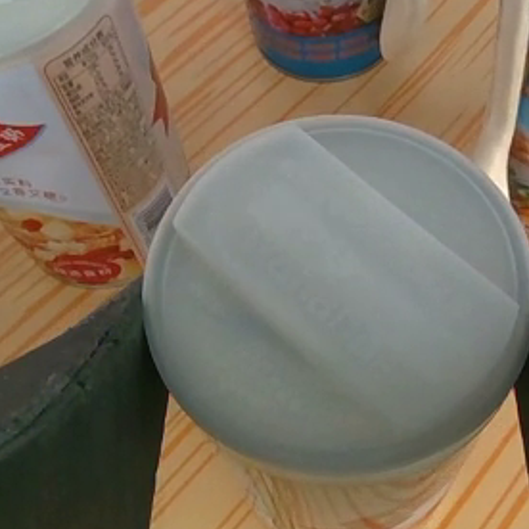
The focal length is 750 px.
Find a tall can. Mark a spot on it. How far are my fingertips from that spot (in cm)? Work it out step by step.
Where the fingertips would meet: pixel (343, 292), depth ≈ 14.9 cm
Tall can: pixel (332, 236), depth ≈ 12.7 cm
Forward = object depth - fingertip depth = 12.7 - 14.9 = -2.2 cm
Right of the fingertips ≈ -0.2 cm
Down from the fingertips ≈ -1.2 cm
Total distance = √(forward² + right² + down²) = √((-2.2)² + (-0.2)² + (-1.2)²) = 2.5 cm
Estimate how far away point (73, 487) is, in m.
0.09
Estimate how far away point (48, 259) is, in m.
0.25
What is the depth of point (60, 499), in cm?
8.5
